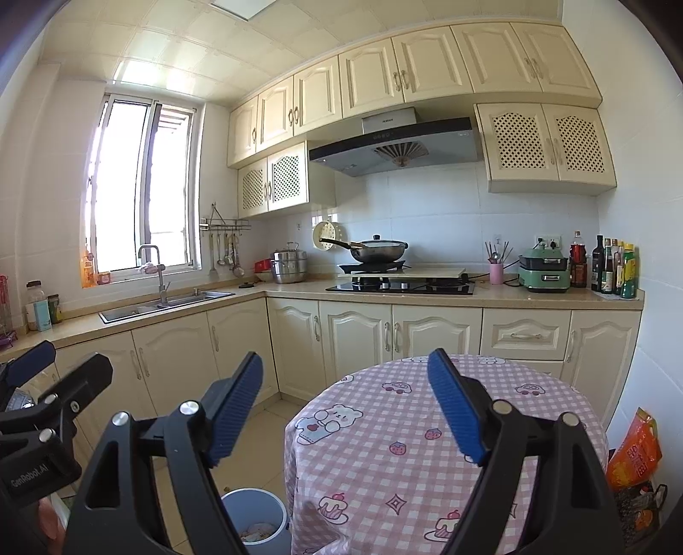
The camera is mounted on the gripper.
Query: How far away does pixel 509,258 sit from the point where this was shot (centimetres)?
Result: 135.0
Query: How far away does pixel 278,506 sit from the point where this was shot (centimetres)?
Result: 60.3
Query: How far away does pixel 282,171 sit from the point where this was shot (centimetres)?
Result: 174.1
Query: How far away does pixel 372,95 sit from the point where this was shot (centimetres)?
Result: 119.2
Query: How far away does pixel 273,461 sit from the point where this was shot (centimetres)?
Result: 109.7
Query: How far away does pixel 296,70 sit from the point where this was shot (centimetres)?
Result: 139.9
